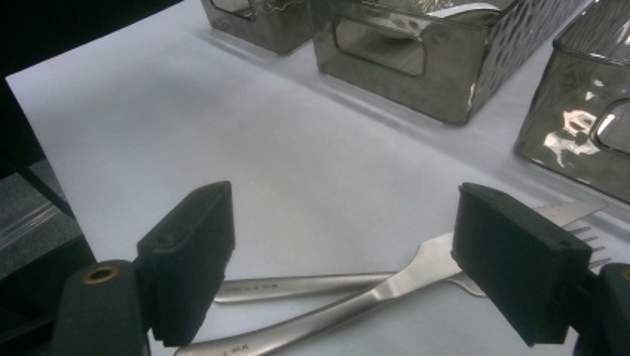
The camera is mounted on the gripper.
<question>which one closer to camera, pixel (428, 76) or pixel (434, 264)? Reply in plain English.</question>
<answer>Looks like pixel (434, 264).</answer>
<question>Please report the distance between the lens and pixel (228, 226). Report lengths in m. Reply in plain English.</question>
<answer>Roughly 0.093 m from the viewpoint.</answer>
<question>From this vantage point, how far off is pixel (288, 340), in m? Reply in plain English.</question>
<answer>That's 0.157 m.</answer>
<question>Looking at this photo, what's the depth of pixel (280, 168), in m? Reply in plain English.</question>
<answer>About 0.238 m.</answer>
<question>Give me the range from the camera to pixel (332, 338). Report lengths in m. Reply in plain English.</question>
<answer>About 0.159 m.</answer>
